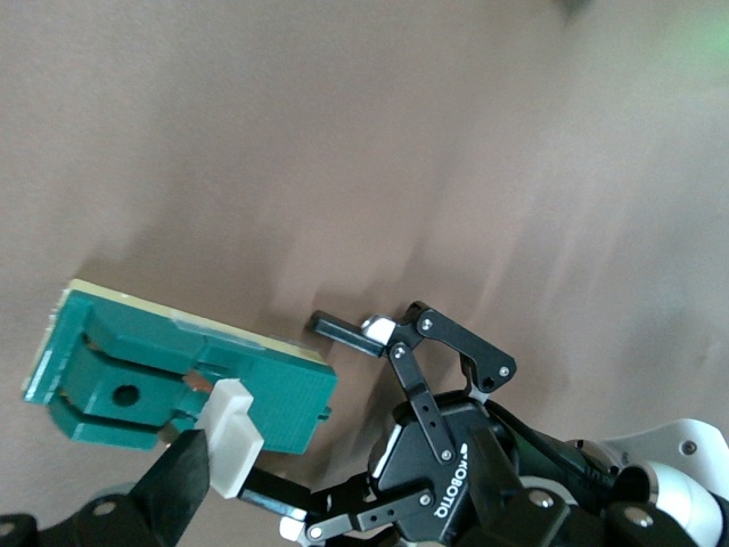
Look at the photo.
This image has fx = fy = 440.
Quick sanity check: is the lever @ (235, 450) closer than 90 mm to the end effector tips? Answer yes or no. Yes.
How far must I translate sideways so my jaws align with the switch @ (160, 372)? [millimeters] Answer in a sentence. That's 64 mm to the left.
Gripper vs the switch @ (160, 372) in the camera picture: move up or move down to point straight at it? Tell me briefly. Up, toward the switch @ (160, 372).
